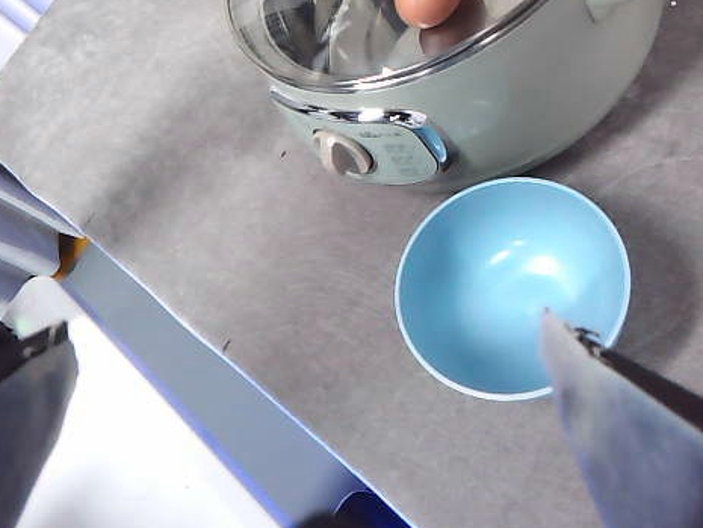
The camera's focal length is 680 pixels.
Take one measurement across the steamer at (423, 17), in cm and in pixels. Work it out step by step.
Physical span ≈ 25.4 cm
Edges: (227, 17), (661, 17)
Apparent span = 661 - 227 = 434 px
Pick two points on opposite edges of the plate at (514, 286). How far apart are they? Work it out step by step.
Physical span ≈ 12.0 cm
Edges: (414, 357), (605, 216)
Apparent span = √((605 - 414)² + (357 - 216)²) = 237 px
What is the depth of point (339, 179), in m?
0.509
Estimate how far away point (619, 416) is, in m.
0.108
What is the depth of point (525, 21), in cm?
32.0
